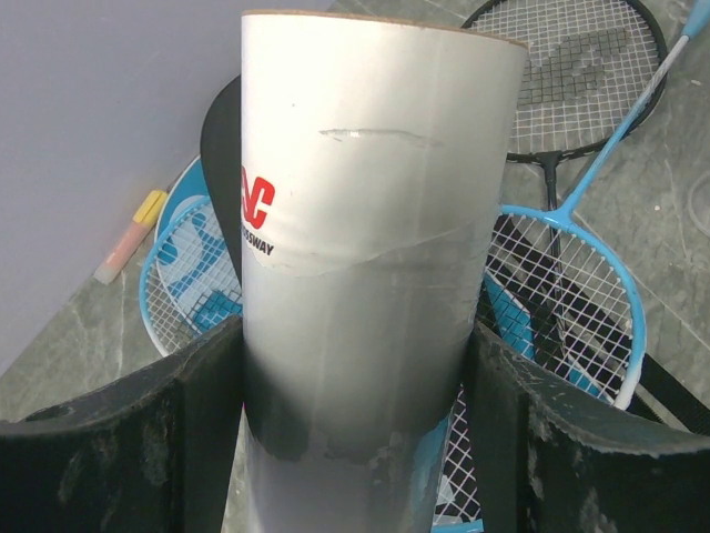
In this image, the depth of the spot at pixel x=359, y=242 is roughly 95mm.
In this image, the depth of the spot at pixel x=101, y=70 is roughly 464mm.
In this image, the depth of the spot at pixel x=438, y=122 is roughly 88mm.
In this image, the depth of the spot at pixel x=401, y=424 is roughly 113mm.
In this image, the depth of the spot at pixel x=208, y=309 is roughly 444mm.
